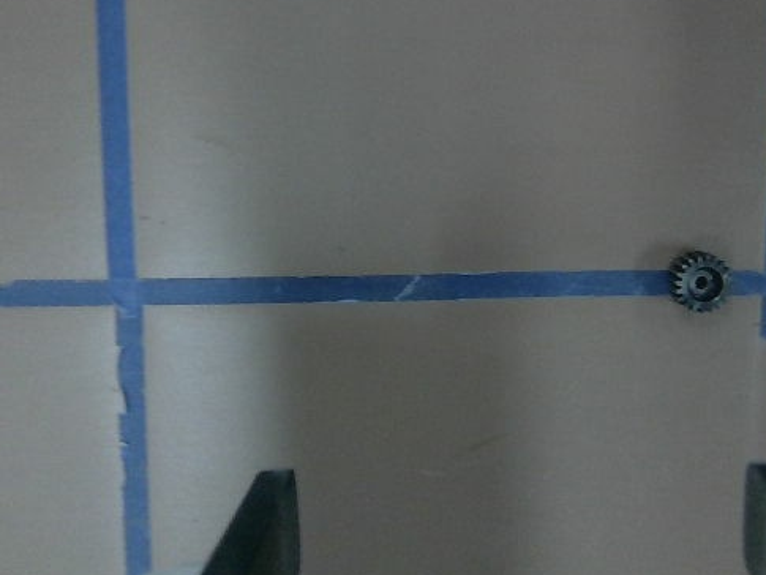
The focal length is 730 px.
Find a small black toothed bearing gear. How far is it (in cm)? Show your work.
Position in the image: (698, 275)
Edges: (698, 251), (698, 311)
Span in pixels = 311 − 251 = 60 px
Physical span ≈ 2.3 cm
Distance = focal length × physical span / span in pixels = 730 × 2.3 / 60 = 28.0 cm
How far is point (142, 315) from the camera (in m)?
0.27
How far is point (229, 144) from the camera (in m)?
0.27
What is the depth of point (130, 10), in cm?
26.0
